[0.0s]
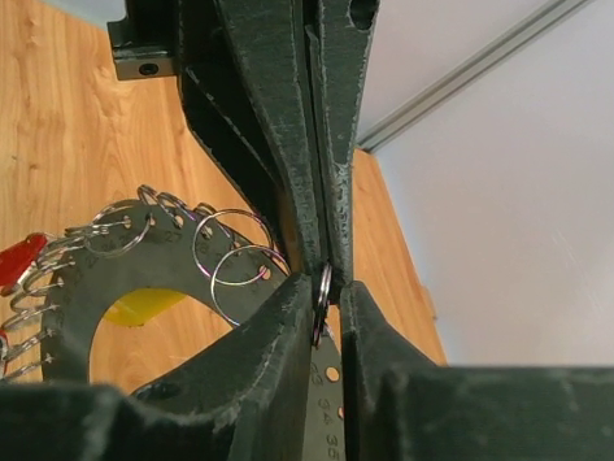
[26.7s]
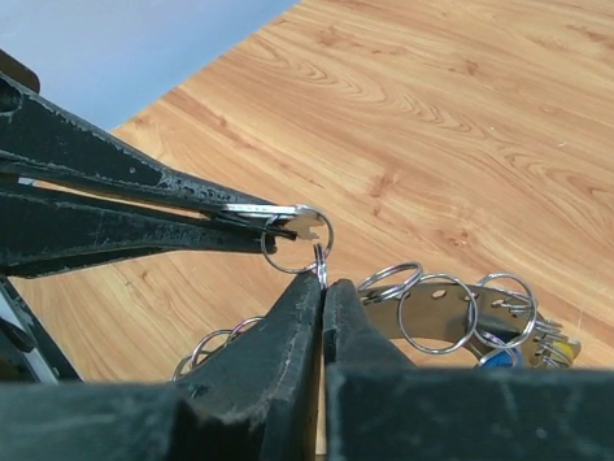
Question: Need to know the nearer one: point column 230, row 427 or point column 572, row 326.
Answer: point column 230, row 427

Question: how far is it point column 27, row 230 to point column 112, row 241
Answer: 18mm

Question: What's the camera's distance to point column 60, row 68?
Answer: 643mm

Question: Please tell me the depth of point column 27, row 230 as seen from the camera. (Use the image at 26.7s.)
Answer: 118mm

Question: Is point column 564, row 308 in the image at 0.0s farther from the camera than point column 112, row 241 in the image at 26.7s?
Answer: yep

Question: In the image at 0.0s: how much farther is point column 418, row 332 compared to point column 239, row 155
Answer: 664mm

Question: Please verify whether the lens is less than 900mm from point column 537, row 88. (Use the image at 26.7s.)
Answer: yep

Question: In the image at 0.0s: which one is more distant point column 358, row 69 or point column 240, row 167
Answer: point column 240, row 167

